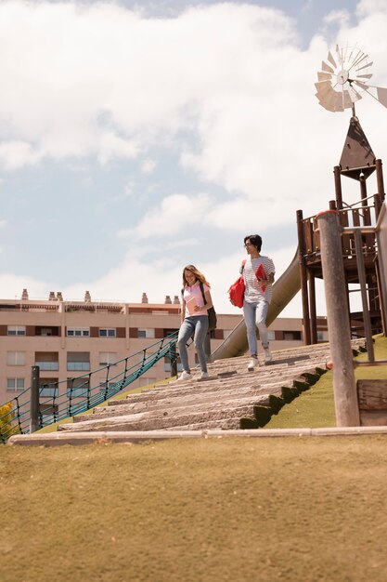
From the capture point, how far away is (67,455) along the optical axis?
625cm

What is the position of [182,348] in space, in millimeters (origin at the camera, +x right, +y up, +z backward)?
(-178, -912, -11883)

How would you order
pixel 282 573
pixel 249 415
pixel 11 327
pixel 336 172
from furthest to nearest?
pixel 11 327 > pixel 336 172 > pixel 249 415 > pixel 282 573

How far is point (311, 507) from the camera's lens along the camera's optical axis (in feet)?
14.8

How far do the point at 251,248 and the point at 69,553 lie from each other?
27.0 feet

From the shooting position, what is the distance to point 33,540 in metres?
4.53

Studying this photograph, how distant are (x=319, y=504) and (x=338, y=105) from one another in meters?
20.1

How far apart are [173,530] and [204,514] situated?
0.79 ft

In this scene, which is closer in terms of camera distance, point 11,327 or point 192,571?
point 192,571

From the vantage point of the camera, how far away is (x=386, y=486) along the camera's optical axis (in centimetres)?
468

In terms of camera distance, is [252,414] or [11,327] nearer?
[252,414]

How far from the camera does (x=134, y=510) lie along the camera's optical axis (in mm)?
4727

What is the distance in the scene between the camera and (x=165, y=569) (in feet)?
13.1

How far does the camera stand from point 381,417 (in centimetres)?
628

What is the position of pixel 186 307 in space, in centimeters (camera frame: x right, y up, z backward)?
(-12, -26, -1205)

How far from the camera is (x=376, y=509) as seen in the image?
441 centimetres

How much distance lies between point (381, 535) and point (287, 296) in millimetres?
19471

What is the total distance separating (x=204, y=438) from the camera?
624 cm

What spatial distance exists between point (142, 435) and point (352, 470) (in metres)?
2.10

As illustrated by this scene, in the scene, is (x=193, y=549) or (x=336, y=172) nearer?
(x=193, y=549)

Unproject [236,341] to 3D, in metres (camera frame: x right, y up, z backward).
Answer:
(1.32, -1.56, -23.00)

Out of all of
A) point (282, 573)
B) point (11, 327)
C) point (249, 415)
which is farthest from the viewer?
point (11, 327)

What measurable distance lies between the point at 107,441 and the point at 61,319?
68861 millimetres
